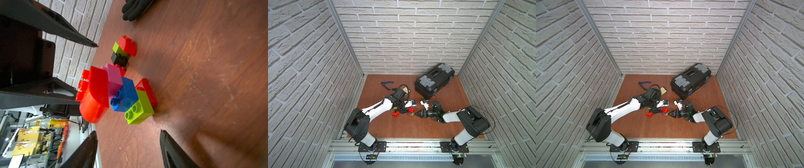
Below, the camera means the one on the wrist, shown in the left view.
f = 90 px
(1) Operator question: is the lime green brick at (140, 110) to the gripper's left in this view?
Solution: no
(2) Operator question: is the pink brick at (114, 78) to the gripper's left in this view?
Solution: yes
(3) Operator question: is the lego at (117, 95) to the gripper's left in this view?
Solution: yes
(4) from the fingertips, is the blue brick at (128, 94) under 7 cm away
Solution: yes
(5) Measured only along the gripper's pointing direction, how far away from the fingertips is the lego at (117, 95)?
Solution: around 3.3 cm
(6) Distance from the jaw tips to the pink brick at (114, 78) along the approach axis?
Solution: around 3.8 cm
